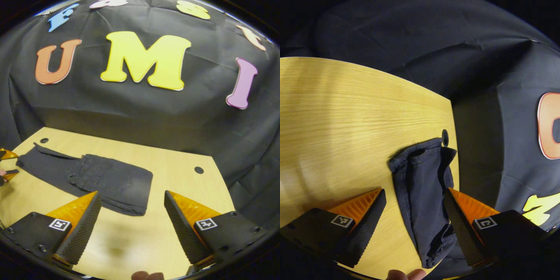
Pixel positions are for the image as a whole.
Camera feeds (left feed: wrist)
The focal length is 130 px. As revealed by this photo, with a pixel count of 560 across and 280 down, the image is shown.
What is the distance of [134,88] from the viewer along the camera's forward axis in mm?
483

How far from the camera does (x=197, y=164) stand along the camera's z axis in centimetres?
60.3

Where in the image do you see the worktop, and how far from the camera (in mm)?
(178, 182), 475 mm

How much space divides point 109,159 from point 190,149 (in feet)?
1.485

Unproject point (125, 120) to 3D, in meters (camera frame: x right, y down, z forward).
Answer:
(-0.066, -0.104, 0.576)

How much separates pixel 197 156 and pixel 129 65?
2.102 feet

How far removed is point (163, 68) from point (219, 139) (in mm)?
510

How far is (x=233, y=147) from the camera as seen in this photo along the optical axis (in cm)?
60.4

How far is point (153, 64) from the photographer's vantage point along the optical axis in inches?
16.47

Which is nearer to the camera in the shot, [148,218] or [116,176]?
[148,218]

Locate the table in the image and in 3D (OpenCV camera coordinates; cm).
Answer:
(178,163), at (19.5, 13.2, 58.9)

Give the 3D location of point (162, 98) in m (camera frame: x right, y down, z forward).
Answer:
(0.096, -0.199, 0.494)

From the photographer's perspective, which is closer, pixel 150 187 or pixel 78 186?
pixel 78 186

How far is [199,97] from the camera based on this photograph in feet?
1.539

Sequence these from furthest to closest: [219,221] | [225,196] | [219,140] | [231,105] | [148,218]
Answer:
[219,140], [231,105], [225,196], [148,218], [219,221]

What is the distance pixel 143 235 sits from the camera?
0.266 m

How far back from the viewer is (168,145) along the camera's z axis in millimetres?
659

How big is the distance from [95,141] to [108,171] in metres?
0.279

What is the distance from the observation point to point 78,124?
626 mm

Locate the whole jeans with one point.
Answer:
(93, 179)
